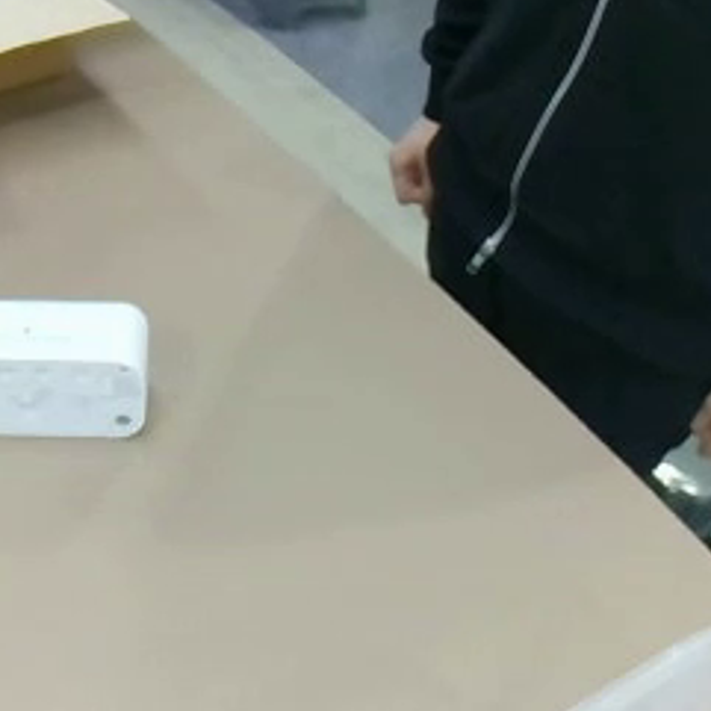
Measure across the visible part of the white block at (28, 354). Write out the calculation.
Real size ≈ 8.2 cm
Edges: (28, 299), (28, 438)
Size in pixels = 438 − 299 = 139 px
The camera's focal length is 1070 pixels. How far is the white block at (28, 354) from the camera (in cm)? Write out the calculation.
Depth = focal length × real size / size in pixels = 1070 × 8.2 / 139 = 63.1 cm
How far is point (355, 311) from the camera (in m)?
0.73
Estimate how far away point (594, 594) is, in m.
0.61
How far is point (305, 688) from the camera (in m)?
0.55
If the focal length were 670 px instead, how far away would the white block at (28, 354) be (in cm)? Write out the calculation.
Depth = focal length × real size / size in pixels = 670 × 8.2 / 139 = 39.5 cm
